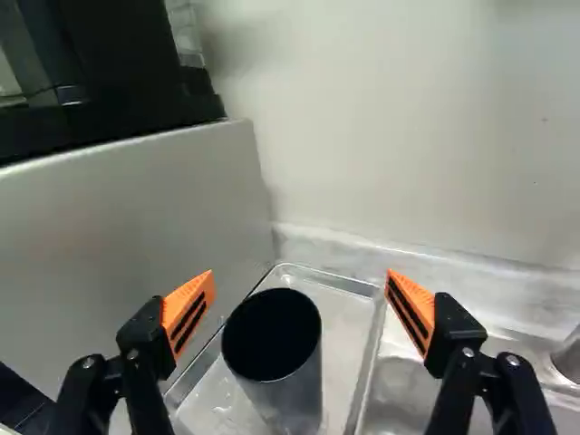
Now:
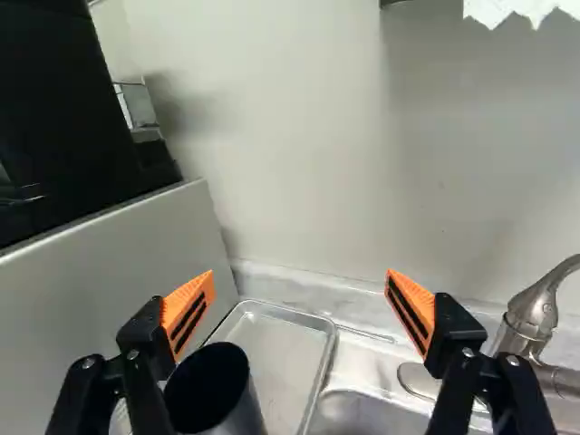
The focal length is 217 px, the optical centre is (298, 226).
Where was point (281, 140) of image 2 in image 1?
[341, 71]
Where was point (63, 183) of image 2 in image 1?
[106, 92]
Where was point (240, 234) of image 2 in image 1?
[280, 191]
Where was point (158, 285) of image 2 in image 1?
[204, 230]
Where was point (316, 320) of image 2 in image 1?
[363, 285]
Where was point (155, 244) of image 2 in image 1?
[202, 181]
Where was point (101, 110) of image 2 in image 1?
[146, 13]
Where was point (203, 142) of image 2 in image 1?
[246, 81]
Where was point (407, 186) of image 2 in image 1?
[499, 123]
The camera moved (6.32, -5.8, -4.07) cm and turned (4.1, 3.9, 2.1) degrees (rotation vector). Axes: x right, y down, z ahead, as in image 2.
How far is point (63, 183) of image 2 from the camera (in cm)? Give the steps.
In image 1: (106, 92)
Lens distortion: small
Without the rotation = (106, 92) rotated by (-4.1, -3.9, -2.1) degrees = (82, 112)
Shift in y = 112 - 183 = -71 px
Pixels from centre = 112 - 226 = -114 px
Depth = (focal length * move down - pixels from centre * move ahead) / shift = (217 * (-5.8) - (-114) * (-4.07)) / (-71) = (-1258.6 - 463.98) / (-71) = -1722.58 / (-71) = 24.3 cm
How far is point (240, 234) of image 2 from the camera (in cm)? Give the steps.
In image 1: (280, 191)
Lens distortion: small
Without the rotation = (280, 191) rotated by (-4.1, -3.9, -2.1) degrees = (264, 208)
Shift in y = 208 - 234 = -26 px
Pixels from centre = 208 - 226 = -18 px
Depth = (focal length * move down - pixels from centre * move ahead) / shift = (217 * (-5.8) - (-18) * (-4.07)) / (-26) = (-1258.6 - 73.26) / (-26) = -1331.86 / (-26) = 51.2 cm
